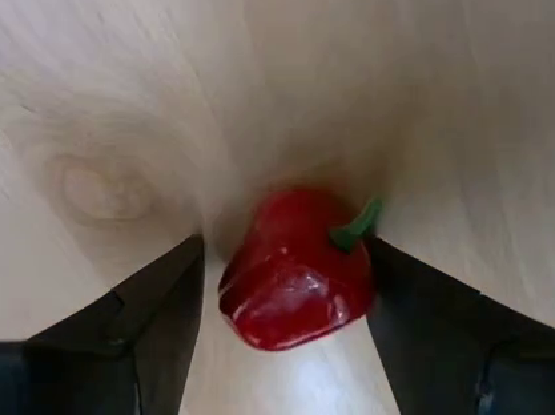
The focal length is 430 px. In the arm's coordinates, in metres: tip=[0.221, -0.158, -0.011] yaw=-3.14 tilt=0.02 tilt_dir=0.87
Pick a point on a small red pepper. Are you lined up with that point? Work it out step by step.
Small red pepper: at (294, 272)
Where the gripper would land: (287, 255)
Offset right in the image ~ 0.000 m
Offset up in the image ~ 0.009 m (as if seen from straight overhead; perspective puts the point's pixel below the landing spot)
Image right, in the arm's axes = (cos(yaw), sin(yaw)) = (cos(-3.14), sin(-3.14)) = (-1.000, -0.002)
Image up, in the arm's axes = (-sin(yaw), cos(yaw)) = (0.002, -1.000)
Move = offset right * image right + offset up * image up = 0.000 * (-1.000, -0.002) + 0.009 * (0.002, -1.000) = (0.000, -0.009) m
Goal = tip + move = (0.221, -0.158) + (0.000, -0.009) = (0.221, -0.167) m
Distance to move = sqrt(0.000**2 + (-0.009)**2) = 0.009 m
Lined up (within 0.02 m)? 0.009 < 0.02, so yes
